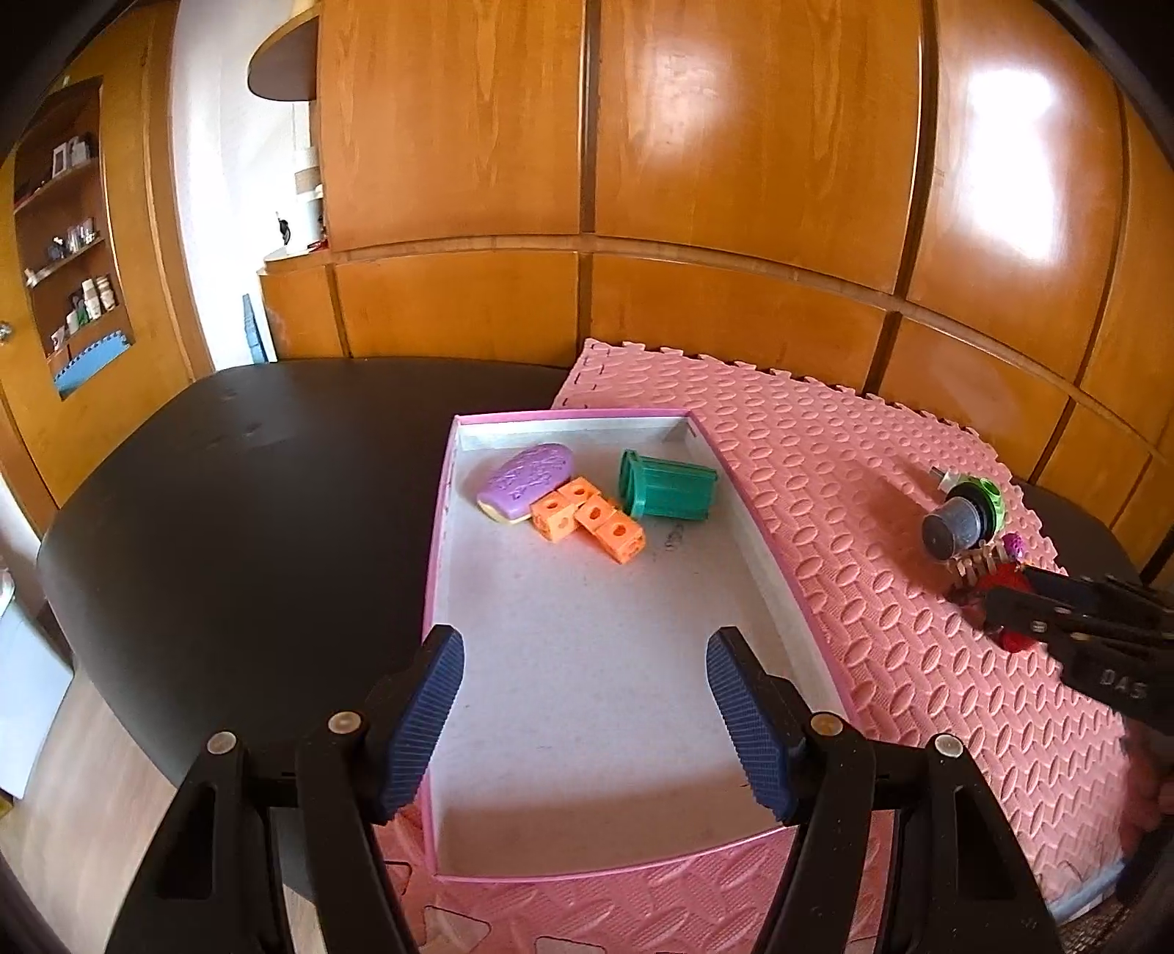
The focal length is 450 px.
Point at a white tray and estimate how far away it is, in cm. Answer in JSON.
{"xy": [585, 750], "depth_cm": 18.2}
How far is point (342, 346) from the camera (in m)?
0.605
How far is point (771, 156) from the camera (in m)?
0.333
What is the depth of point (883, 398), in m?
0.481
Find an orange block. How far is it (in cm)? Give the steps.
Position in the image: (552, 514)
Edge pixels: (537, 529), (574, 502)
Size in the image = sqrt((574 - 537)^2 + (529 - 502)^2) = 46 px
True size: about 2.7 cm
Distance = focal length * true size / size in the image = 450 * 2.7 / 46 = 26.4 cm
